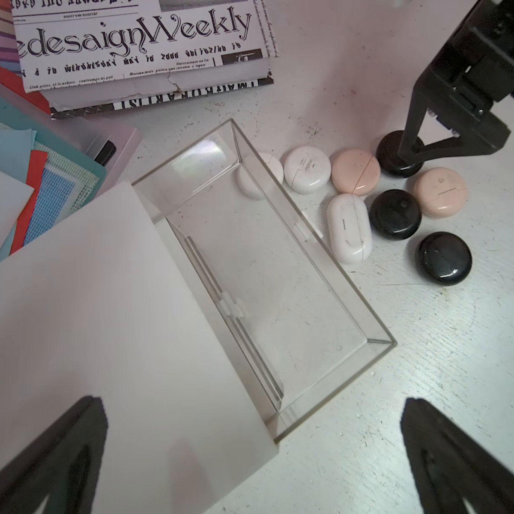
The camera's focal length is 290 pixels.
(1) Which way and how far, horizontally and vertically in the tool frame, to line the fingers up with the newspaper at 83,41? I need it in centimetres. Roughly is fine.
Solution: Move 18 centimetres to the left and 13 centimetres up.
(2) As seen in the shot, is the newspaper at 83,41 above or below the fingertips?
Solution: In the shot, the newspaper at 83,41 is above the fingertips.
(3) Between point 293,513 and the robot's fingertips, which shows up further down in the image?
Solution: Point 293,513 is further down in the image.
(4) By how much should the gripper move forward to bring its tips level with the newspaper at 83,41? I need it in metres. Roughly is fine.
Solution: Around 0.28 metres forward.
